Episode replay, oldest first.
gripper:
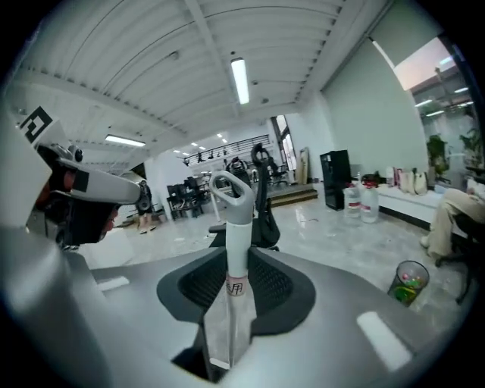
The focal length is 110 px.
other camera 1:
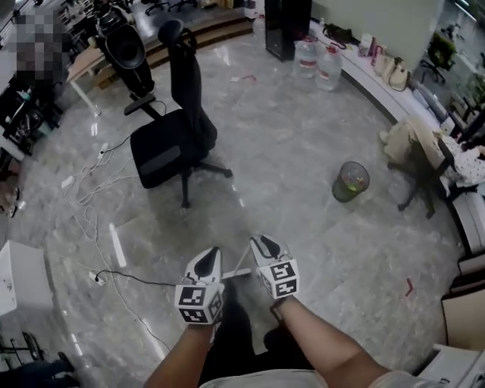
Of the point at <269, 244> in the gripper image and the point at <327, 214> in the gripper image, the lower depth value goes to the point at <269, 244> in the gripper image.
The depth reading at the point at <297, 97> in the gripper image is 262 cm.
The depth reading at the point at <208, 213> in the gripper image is 385 cm.
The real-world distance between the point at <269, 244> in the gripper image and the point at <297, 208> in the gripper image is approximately 195 cm.
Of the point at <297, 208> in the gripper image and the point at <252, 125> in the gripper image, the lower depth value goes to the point at <297, 208> in the gripper image.
